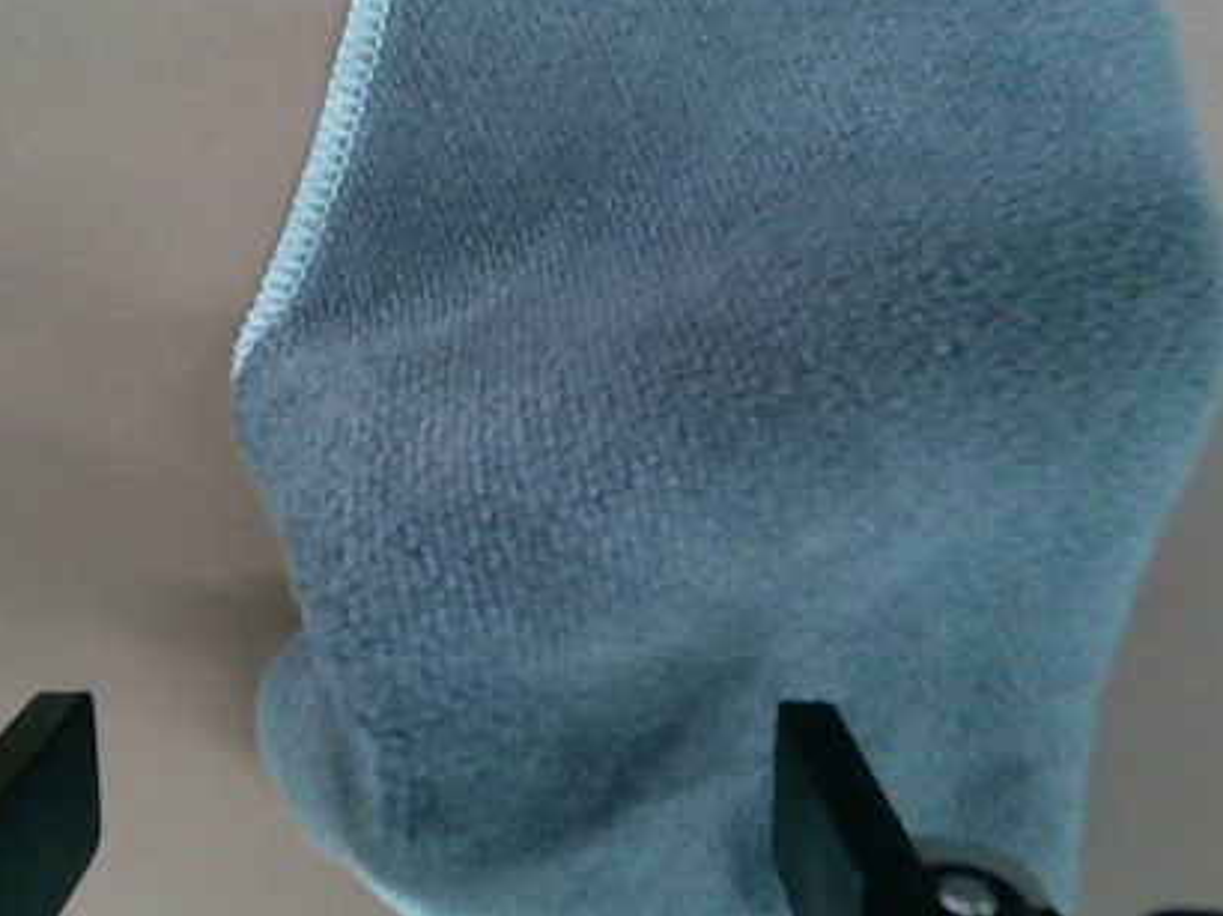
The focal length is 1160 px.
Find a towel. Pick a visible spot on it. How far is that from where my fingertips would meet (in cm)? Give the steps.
Where the fingertips would meet: at (447, 723), depth ≈ 16.4 cm
Towel: at (738, 335), depth ≈ 16.2 cm
Forward = object depth − fingertip depth = 16.2 − 16.4 = -0.2 cm
Right of the fingertips ≈ 4.1 cm
Down from the fingertips ≈ -5.5 cm
Total distance = √(forward² + right² + down²) = √((-0.2)² + 4.1² + (-5.5)²) = 6.9 cm
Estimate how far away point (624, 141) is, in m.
0.172
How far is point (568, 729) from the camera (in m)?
0.156
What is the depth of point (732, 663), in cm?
16.4
